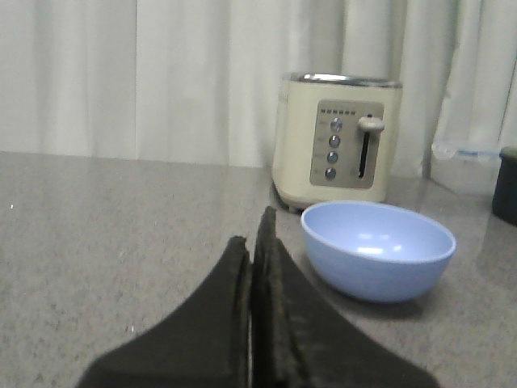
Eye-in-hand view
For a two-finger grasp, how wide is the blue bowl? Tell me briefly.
About 0.115 metres.
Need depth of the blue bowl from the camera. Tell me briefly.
Looks like 0.410 metres.
